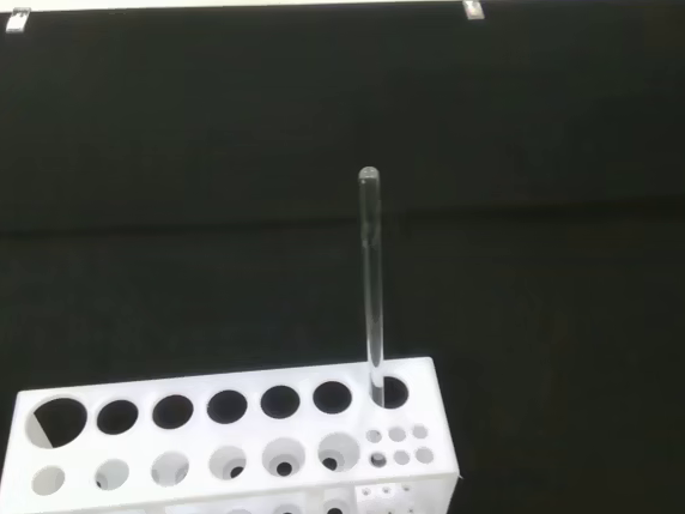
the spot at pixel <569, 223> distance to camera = 619 mm
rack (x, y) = <231, 454>
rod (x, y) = <370, 288>
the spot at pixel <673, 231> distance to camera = 618 mm
